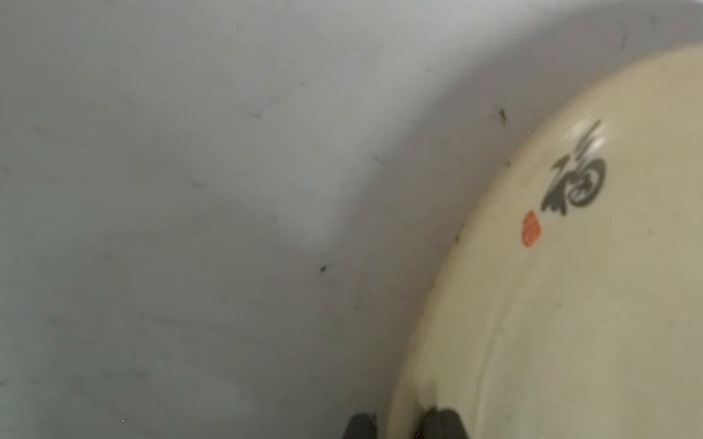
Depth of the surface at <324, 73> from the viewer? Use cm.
approx. 9.2 cm

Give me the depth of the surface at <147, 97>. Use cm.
approx. 8.5 cm

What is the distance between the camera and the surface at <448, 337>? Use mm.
approx. 103 mm

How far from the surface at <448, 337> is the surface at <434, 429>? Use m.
approx. 0.016 m

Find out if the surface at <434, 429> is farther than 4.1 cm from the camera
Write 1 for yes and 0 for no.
1

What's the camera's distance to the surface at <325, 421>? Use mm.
approx. 106 mm

